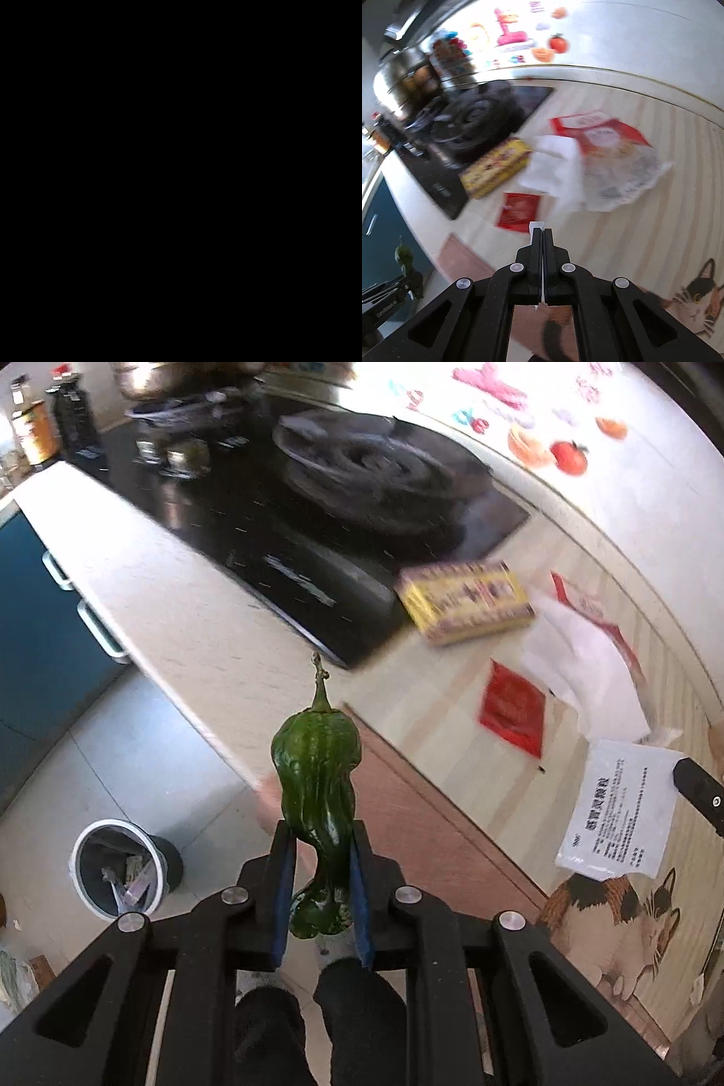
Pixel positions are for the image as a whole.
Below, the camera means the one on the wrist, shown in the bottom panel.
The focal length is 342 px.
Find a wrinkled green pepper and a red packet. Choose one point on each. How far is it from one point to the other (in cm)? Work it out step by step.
Wrinkled green pepper: pixel (315, 774), depth ≈ 10.5 cm
Red packet: pixel (510, 709), depth ≈ 24.9 cm
Gap across the image ≈ 16.3 cm
Depth gap = 24.9 - 10.5 = 14.4 cm
Straight-line distance = sqrt(gap across the image^2 + depth gap^2) = sqrt(16.3^2 + 14.4^2) = 21.7 cm
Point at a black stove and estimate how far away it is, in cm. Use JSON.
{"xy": [344, 524], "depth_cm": 30.4}
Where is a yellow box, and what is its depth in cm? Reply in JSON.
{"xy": [466, 601], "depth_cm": 25.5}
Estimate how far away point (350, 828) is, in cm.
10.7
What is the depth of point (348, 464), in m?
0.311
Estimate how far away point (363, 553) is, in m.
0.291
